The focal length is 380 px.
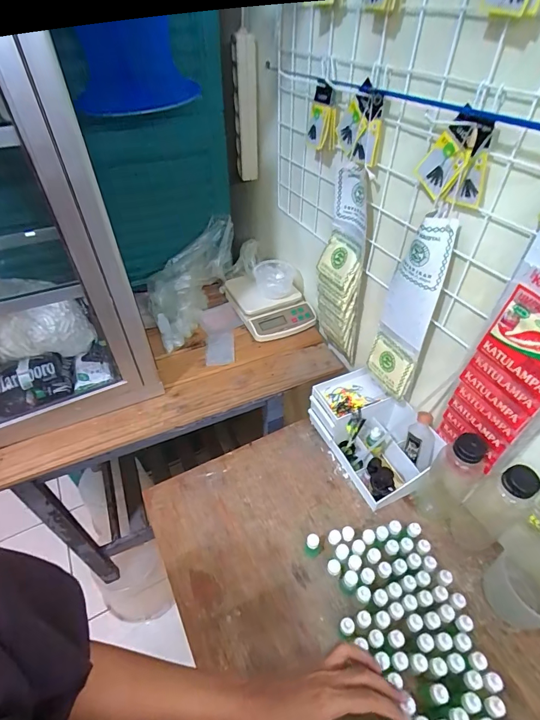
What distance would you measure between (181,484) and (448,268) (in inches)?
22.17

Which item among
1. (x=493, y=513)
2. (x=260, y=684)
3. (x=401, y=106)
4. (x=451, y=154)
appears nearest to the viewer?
(x=260, y=684)

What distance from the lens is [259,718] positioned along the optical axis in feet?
1.21

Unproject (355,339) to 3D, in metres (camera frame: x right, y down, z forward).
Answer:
(0.170, -0.042, 0.755)

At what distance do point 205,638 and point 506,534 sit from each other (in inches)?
18.09

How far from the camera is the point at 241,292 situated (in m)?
0.95

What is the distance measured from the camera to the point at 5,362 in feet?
2.25

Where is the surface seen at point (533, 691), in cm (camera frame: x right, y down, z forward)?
(33.9, 42.7, 48.6)

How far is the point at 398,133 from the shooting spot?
50.4cm

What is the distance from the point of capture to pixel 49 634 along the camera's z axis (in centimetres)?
28.2

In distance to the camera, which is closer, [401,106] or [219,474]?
[401,106]

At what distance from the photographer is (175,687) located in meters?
0.37

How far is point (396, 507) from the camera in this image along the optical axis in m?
0.66

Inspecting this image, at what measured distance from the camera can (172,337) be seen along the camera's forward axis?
831 mm

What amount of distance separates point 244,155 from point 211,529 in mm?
748

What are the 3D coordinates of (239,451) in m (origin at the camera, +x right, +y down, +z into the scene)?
(-0.060, 0.179, 0.737)

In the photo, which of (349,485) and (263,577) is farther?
(349,485)

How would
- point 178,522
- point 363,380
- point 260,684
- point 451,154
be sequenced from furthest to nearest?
point 363,380
point 178,522
point 451,154
point 260,684

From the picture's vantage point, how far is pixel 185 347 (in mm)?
837

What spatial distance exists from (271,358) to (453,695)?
584 millimetres

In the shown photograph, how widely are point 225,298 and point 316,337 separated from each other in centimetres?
27.8

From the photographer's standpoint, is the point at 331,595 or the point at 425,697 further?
the point at 331,595

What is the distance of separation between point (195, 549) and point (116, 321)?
404mm
